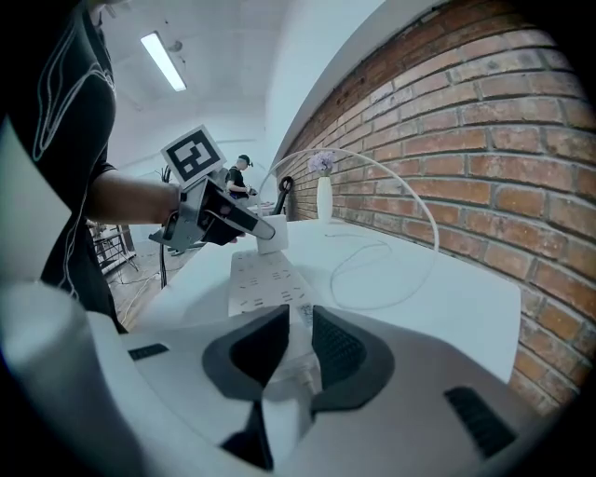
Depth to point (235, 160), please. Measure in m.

2.478 meters

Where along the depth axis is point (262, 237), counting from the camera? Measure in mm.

216 millimeters

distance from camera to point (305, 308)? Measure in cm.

12.8 centimeters

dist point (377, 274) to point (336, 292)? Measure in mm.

89 millimeters

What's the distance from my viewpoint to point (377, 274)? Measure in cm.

22.1 centimeters

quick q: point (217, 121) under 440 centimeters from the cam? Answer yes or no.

Yes

